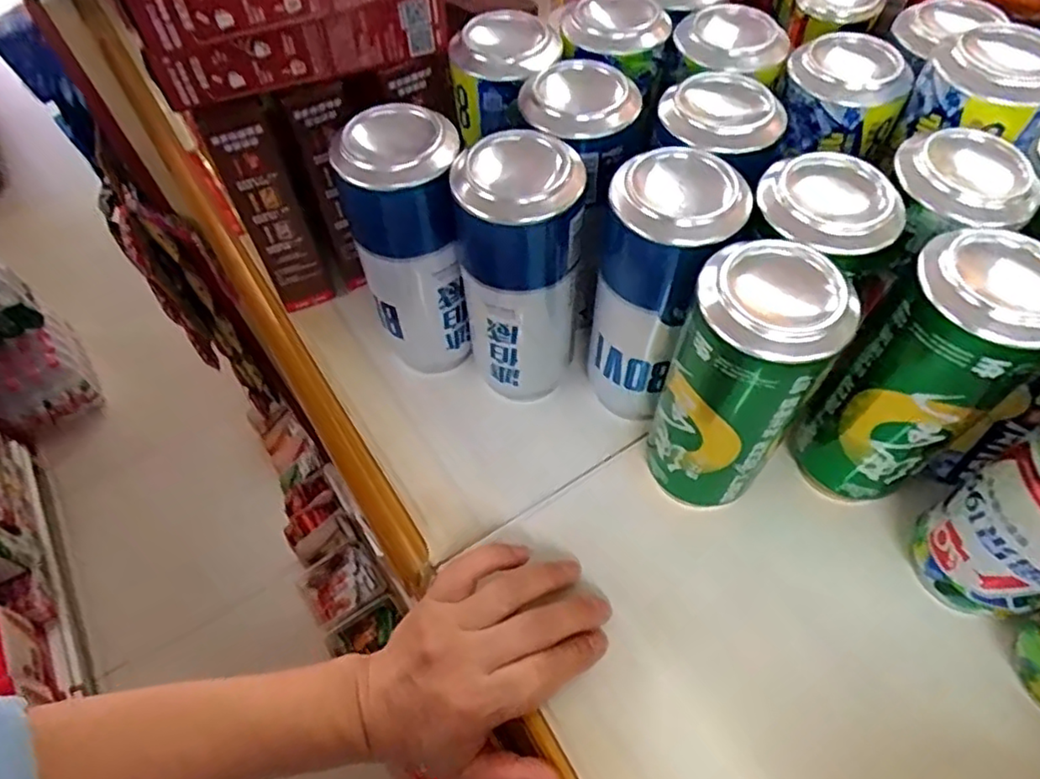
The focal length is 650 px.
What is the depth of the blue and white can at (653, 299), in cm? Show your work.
Edges: (721, 158), (601, 403)
True span ~ 14.6 cm
Span in the image = sqrt((721 - 601)**2 + (403 - 158)**2) = 273 px
Distance = focal length * true span / span in the image = 650 * 14.6 / 273 = 34.8 cm
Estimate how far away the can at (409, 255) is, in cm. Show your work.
Edges: (402, 102), (420, 372)
True span ~ 16.0 cm
Span in the image = sqrt((420 - 402)**2 + (372 - 102)**2) = 271 px
Distance = focal length * true span / span in the image = 650 * 16.0 / 271 = 38.4 cm
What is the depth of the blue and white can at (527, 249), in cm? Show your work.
Edges: (518, 130), (518, 400)
True span ~ 15.5 cm
Span in the image = 400 - 130 = 270 px
Distance = focal length * true span / span in the image = 650 * 15.5 / 270 = 37.3 cm
